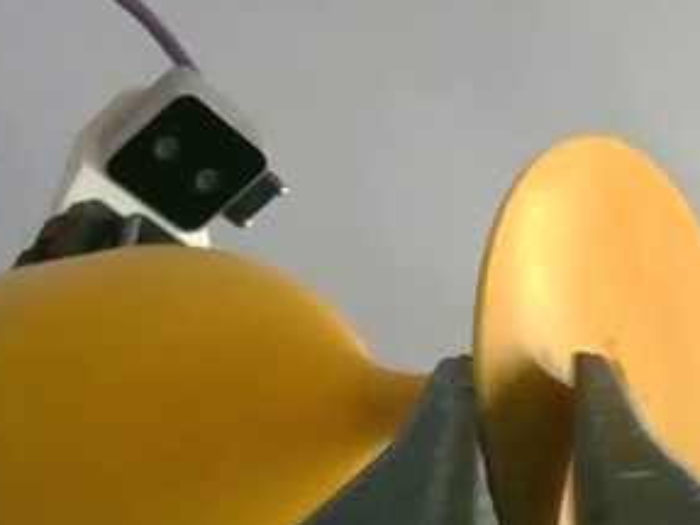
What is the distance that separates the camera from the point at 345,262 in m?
0.90

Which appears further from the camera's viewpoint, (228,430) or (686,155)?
(686,155)

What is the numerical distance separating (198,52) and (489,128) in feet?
0.79

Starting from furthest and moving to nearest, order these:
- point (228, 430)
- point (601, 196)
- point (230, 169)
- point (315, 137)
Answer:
point (315, 137) > point (230, 169) > point (228, 430) > point (601, 196)

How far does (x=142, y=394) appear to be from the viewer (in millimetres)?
211

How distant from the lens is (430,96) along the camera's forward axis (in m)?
0.88

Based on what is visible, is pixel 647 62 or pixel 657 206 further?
pixel 647 62

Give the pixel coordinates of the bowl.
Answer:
[120, 411]

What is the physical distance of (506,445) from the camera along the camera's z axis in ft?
0.41

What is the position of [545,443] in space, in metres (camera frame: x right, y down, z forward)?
(0.025, 0.023, 0.132)

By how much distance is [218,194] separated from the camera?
0.38m

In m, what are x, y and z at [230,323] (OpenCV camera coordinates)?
(-0.022, 0.012, 0.216)

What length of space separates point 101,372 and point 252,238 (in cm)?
67.2

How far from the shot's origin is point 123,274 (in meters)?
0.23

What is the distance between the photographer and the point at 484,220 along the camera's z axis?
35.70 inches

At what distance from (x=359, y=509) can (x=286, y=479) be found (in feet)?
0.38

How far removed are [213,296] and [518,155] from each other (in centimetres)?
70.7

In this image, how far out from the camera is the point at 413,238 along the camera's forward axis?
90.3 centimetres
